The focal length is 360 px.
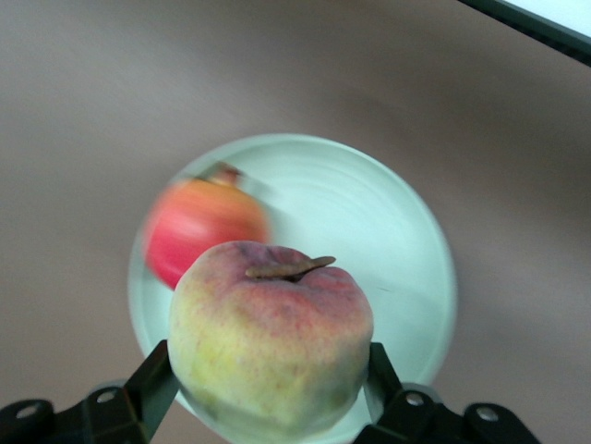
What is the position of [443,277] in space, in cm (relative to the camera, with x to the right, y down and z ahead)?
(10.8, 4.0, 26.4)

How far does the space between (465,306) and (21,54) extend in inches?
15.52

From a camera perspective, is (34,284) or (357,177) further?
(34,284)

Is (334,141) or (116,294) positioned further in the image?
(116,294)

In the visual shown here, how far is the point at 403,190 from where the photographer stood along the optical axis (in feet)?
0.845

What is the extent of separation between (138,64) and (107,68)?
0.025m

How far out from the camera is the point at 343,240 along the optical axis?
269 mm

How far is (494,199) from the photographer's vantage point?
264 mm

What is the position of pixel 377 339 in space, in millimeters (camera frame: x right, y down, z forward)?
(61, 88, 272)

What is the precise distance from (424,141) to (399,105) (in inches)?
1.27

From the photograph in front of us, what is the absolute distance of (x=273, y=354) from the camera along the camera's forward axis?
0.109 m

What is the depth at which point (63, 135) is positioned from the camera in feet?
0.915

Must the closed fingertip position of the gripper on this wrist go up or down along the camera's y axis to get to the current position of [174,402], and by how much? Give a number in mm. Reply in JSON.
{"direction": "down", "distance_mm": 86}

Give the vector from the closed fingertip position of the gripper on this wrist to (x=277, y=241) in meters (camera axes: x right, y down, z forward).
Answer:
(-0.005, -0.046, 0.107)

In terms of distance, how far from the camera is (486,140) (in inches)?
10.26

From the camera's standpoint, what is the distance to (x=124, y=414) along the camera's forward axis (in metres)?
0.101

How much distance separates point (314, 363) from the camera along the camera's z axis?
11.1cm

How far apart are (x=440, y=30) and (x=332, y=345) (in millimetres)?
246

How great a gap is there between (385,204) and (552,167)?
0.126 metres

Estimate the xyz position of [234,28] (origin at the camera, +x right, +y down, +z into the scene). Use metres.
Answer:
(-0.048, -0.145, 0.265)

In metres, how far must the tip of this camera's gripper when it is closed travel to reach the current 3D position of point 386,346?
0.138

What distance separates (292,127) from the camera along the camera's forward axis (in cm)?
26.7

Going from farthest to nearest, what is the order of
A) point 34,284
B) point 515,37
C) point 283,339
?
point 34,284
point 515,37
point 283,339

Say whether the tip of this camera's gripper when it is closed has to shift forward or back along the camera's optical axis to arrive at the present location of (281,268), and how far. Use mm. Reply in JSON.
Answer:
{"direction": "back", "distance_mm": 28}

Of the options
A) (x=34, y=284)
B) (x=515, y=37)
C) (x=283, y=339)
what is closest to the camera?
(x=283, y=339)

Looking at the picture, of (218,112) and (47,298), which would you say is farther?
(47,298)

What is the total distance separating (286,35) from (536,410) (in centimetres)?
34.3
